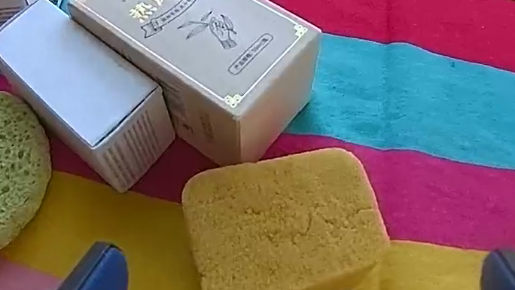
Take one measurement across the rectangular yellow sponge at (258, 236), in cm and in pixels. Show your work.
Actual size ≈ 6.6 cm
Edge pixels: (191, 255), (378, 205)
Size in pixels = √((378 − 191)² + (255 − 205)²) = 194 px
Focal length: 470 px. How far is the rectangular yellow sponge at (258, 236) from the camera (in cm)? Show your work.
Depth = focal length × actual size / size in pixels = 470 × 6.6 / 194 = 16.0 cm
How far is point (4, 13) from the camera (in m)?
0.19
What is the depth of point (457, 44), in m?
0.25
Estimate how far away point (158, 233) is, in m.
0.17
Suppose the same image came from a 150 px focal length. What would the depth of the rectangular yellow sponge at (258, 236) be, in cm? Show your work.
Depth = focal length × actual size / size in pixels = 150 × 6.6 / 194 = 5.1 cm
